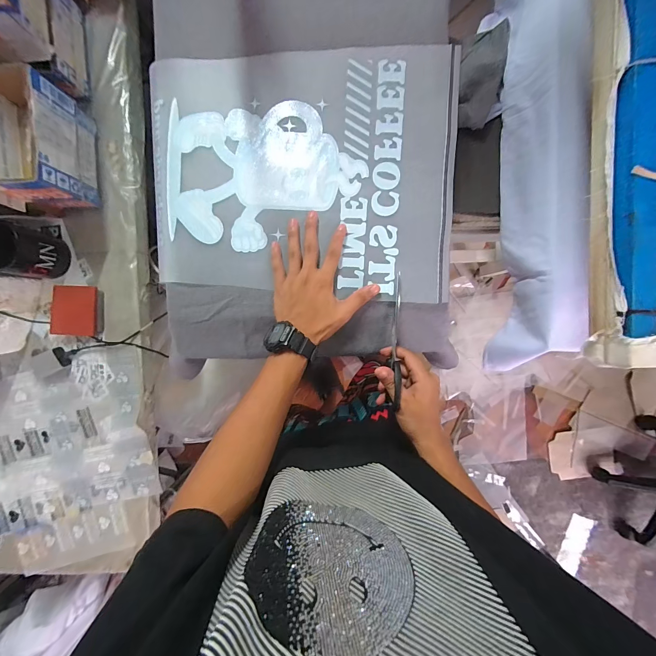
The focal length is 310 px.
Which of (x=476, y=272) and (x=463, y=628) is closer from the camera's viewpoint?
(x=463, y=628)

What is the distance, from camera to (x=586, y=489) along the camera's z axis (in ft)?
4.38

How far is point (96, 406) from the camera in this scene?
1.914 ft

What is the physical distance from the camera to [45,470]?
594 mm

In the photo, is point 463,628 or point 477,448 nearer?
point 463,628

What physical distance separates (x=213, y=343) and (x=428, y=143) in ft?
1.36

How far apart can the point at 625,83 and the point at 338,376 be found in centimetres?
109.5

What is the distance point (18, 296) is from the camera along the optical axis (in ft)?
1.77

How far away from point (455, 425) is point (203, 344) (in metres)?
1.19

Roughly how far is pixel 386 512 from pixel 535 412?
134.5cm

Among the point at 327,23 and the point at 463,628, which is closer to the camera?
the point at 463,628

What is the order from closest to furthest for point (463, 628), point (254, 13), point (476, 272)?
1. point (463, 628)
2. point (254, 13)
3. point (476, 272)

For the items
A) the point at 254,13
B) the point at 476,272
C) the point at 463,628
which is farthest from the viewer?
the point at 476,272

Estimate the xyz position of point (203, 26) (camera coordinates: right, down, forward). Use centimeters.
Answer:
(-17.2, -41.6, 42.2)

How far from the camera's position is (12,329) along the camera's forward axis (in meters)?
0.55

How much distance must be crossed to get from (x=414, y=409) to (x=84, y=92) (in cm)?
77.2

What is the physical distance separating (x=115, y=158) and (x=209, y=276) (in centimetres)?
34.9

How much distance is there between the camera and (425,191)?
42.5 cm

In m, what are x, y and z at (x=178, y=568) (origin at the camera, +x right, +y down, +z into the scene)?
(-0.114, 0.183, 0.234)

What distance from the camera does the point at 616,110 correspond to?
0.32 meters

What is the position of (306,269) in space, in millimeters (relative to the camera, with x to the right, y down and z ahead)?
(-30, -79, 415)

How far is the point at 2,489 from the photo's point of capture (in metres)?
0.60

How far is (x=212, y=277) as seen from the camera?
17.14 inches
